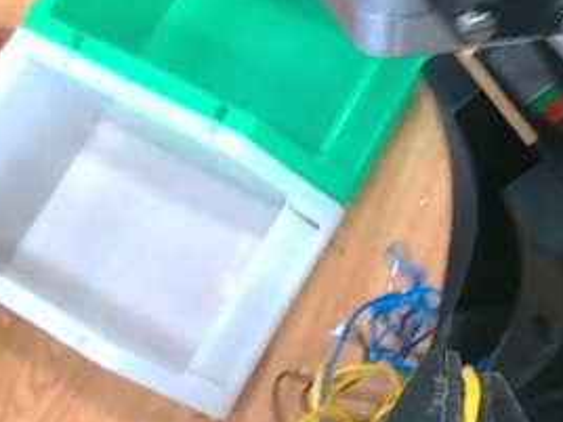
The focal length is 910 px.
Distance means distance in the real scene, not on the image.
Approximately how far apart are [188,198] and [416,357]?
158 mm

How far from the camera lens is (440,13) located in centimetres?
15.2

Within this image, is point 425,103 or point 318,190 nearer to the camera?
point 318,190

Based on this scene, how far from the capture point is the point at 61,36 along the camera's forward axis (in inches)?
19.04

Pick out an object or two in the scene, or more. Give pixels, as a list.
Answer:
- yellow cable (471, 404)

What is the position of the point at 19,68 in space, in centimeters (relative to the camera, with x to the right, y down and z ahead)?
(-12.5, -7.0, 48.9)

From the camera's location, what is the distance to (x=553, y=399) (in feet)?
0.810

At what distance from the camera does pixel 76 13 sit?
1.659ft

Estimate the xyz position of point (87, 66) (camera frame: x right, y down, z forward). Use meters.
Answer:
(-0.090, -0.070, 0.474)

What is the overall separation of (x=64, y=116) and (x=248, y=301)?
0.521 ft

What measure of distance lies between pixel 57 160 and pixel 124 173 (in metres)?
0.036

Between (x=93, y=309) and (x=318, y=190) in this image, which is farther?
(x=93, y=309)

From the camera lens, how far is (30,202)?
0.540 meters

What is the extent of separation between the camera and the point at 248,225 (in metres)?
0.505

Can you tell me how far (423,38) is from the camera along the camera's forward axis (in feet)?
0.521

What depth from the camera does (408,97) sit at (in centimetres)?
47.1

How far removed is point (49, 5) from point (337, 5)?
0.350 m
